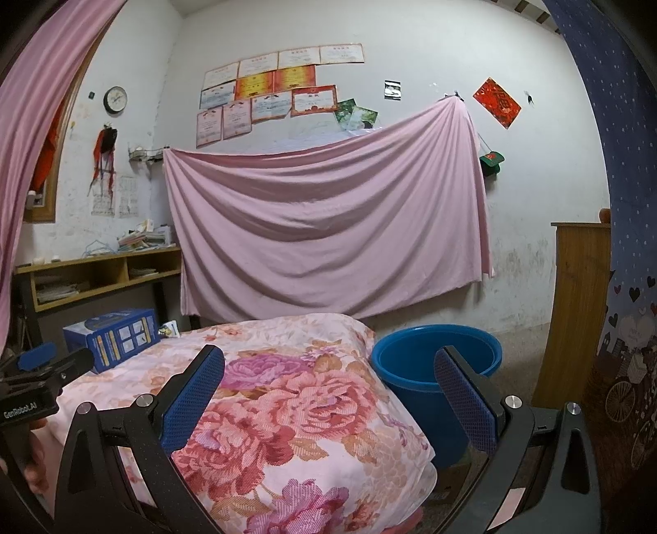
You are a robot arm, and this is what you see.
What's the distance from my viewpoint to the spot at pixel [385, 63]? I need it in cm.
116.3 cm
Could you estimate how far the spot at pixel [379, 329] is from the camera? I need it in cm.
139.8 cm
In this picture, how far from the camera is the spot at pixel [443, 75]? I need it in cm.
113.5 cm
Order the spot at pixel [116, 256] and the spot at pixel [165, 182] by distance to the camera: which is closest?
the spot at pixel [116, 256]
